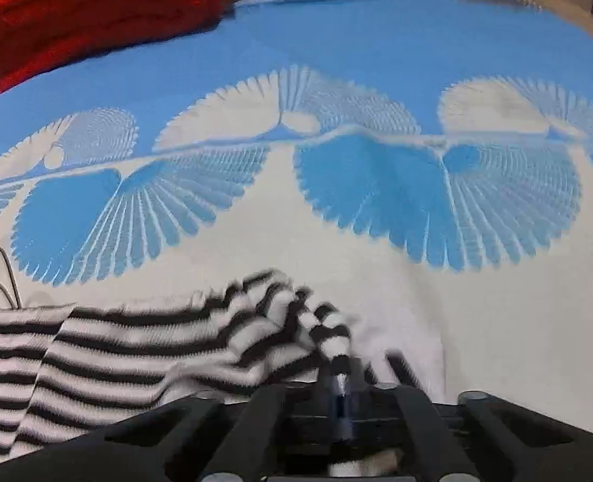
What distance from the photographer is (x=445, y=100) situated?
1.345 ft

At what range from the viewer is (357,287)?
0.242m

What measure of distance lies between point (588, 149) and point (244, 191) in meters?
0.348

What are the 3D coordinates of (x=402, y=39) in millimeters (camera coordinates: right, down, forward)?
(155, -320, 564)

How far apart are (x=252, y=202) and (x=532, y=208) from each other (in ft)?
0.721

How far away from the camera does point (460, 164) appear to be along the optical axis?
32.2cm

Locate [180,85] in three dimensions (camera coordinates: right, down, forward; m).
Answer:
(-0.161, -0.212, 0.508)

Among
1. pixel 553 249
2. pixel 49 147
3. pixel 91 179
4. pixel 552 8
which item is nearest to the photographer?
pixel 553 249

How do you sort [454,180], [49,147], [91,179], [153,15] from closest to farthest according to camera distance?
1. [454,180]
2. [91,179]
3. [49,147]
4. [153,15]

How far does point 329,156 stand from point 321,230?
91 mm

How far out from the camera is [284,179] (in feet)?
1.079

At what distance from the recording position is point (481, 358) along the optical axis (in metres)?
0.197

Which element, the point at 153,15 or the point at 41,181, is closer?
the point at 41,181

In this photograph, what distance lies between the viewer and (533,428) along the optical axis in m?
0.066

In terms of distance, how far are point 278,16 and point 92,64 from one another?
1.239ft

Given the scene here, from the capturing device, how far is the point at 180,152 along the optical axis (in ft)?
1.254

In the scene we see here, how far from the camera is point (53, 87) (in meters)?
0.628

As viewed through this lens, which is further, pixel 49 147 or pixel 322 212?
pixel 49 147

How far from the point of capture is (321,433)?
0.292 feet

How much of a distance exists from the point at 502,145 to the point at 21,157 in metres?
0.580

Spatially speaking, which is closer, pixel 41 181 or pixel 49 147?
pixel 41 181

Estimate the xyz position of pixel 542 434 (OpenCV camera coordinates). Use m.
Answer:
(0.049, 0.039, 0.063)

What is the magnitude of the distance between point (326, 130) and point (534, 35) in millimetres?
561
